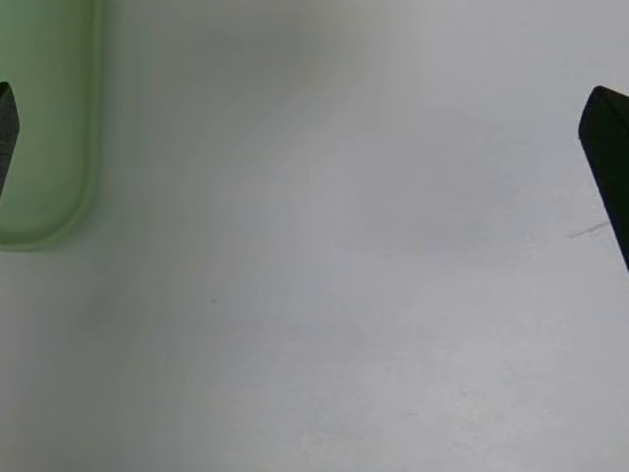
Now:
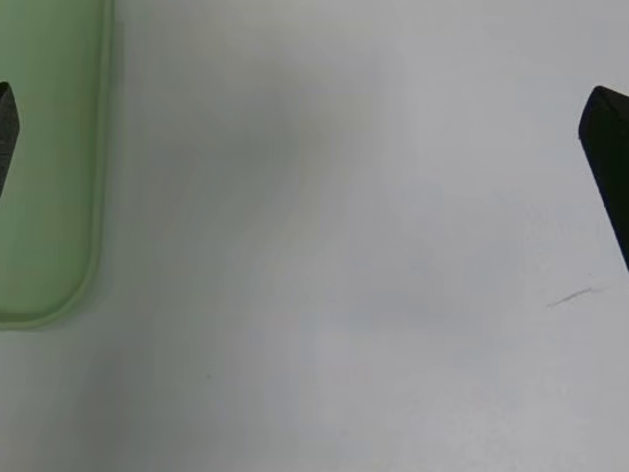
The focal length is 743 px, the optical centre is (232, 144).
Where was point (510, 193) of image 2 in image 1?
[537, 116]
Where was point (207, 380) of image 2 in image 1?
[211, 303]
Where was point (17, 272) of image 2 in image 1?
[11, 191]
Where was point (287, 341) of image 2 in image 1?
[294, 266]
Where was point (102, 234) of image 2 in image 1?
[100, 152]
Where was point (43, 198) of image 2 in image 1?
[37, 113]
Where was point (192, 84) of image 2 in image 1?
out of view
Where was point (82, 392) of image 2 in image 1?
[83, 313]
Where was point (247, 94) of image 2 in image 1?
[256, 2]
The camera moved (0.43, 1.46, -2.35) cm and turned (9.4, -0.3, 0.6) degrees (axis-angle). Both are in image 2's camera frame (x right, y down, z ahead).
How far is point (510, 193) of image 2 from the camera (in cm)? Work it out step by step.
In image 1: (537, 116)
Lens distortion: small
With the camera's turn undone = (537, 116) rotated by (-9.4, 0.3, -0.6) degrees = (544, 235)
Shift in y = 235 - 193 = 42 px
Pixels from centre = 235 - 144 = 91 px
Depth = (focal length * move down - pixels from centre * move ahead) / shift = (743 * 1.46 - 91 * (-2.35)) / 42 = (1084.78 - (-213.85)) / 42 = 1298.63 / 42 = 30.9 cm
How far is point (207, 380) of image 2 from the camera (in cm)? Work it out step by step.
In image 1: (211, 303)
Lens distortion: small
With the camera's turn undone = (211, 303) rotated by (-9.4, 0.3, -0.6) degrees = (216, 437)
Shift in y = 437 - 380 = 57 px
Pixels from centre = 437 - 144 = 293 px
Depth = (focal length * move down - pixels from centre * move ahead) / shift = (743 * 1.46 - 293 * (-2.35)) / 57 = (1084.78 - (-688.55)) / 57 = 1773.33 / 57 = 31.1 cm
